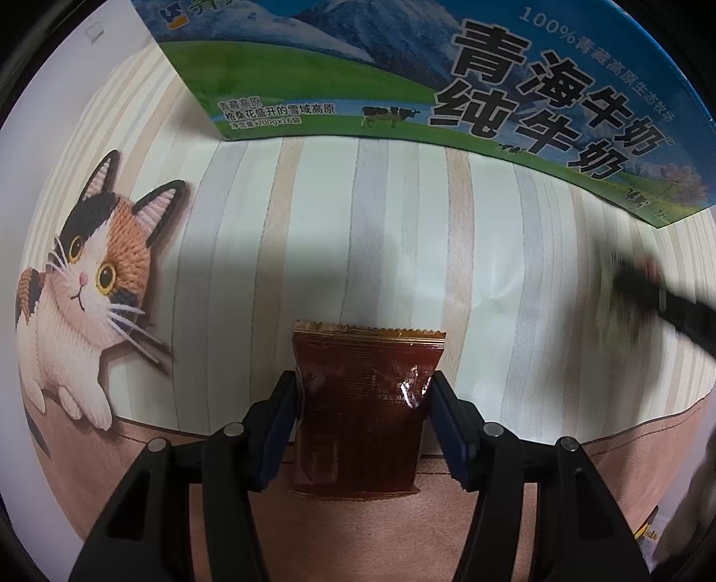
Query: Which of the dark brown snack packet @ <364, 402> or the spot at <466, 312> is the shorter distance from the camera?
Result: dark brown snack packet @ <364, 402>
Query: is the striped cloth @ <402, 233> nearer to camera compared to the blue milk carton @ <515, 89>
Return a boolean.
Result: False
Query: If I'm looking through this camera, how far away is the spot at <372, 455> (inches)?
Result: 4.1
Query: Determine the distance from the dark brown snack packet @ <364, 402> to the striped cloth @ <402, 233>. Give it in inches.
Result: 3.2
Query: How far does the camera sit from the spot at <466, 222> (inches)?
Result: 5.2
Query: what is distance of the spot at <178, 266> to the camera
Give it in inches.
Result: 4.7
